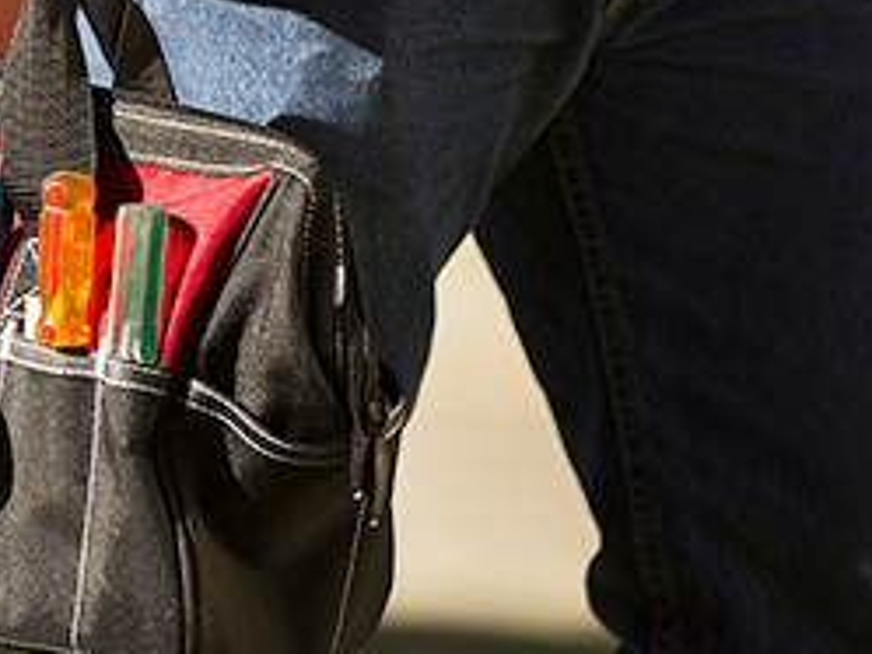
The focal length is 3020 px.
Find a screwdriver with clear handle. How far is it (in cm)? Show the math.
Pixel: (138, 285)
Endpoints: (131, 361), (141, 204)
Span in pixels = √((141 − 131)² + (361 − 204)²) = 157 px
Real span ≈ 6.4 cm
Depth = focal length × real span / span in pixels = 3020 × 6.4 / 157 = 123.1 cm
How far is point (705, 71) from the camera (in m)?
1.381
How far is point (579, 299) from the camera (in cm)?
144.5
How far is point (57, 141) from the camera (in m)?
1.247
